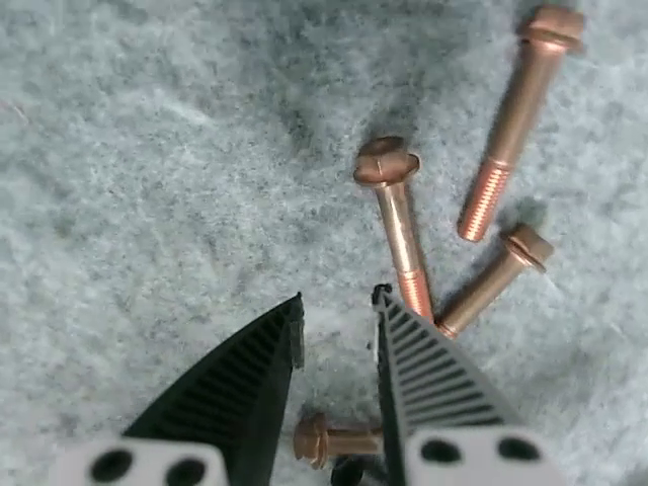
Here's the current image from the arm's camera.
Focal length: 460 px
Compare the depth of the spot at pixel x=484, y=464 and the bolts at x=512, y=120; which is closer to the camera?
The spot at pixel x=484, y=464
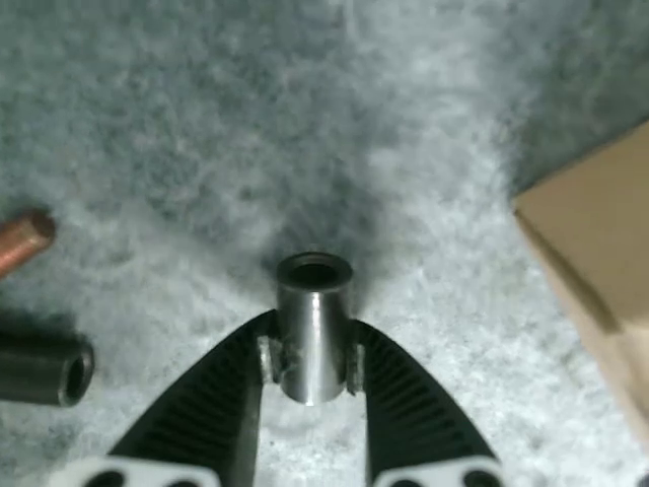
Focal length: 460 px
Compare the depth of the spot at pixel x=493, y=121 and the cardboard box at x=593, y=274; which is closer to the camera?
The cardboard box at x=593, y=274
